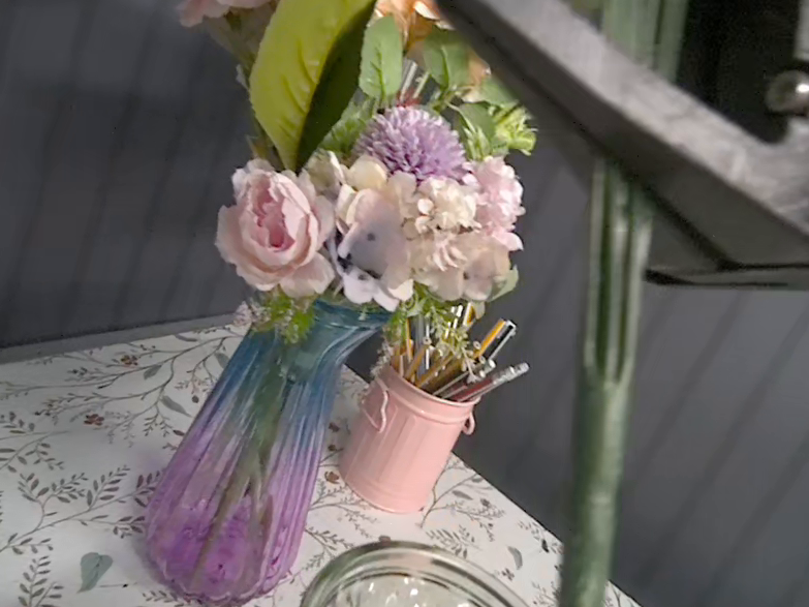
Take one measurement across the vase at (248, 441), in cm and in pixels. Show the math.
Real size ≈ 8.5 cm
Edge pixels: (193, 420), (320, 468)
Size in pixels = √((320 - 193)² + (468 - 420)²) = 136 px
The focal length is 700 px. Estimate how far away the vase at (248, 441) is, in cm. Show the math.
Depth = focal length × real size / size in pixels = 700 × 8.5 / 136 = 43.8 cm
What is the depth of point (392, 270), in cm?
35.2
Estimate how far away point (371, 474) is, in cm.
61.2
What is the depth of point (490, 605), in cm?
25.3
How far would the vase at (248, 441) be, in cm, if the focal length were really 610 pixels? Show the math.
Depth = focal length × real size / size in pixels = 610 × 8.5 / 136 = 38.1 cm
